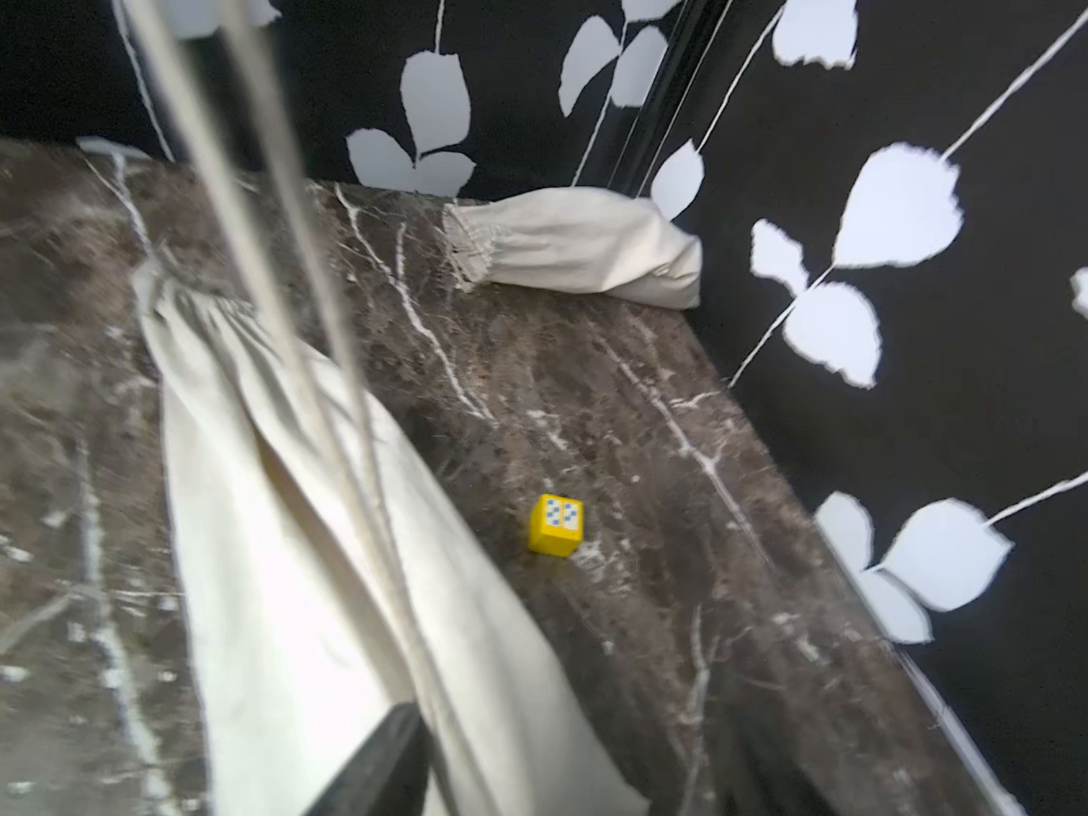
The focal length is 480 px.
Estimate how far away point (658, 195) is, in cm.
63.5
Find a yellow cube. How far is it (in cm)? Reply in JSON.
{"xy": [558, 515], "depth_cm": 32.8}
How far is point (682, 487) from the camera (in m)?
0.42
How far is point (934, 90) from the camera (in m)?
0.37
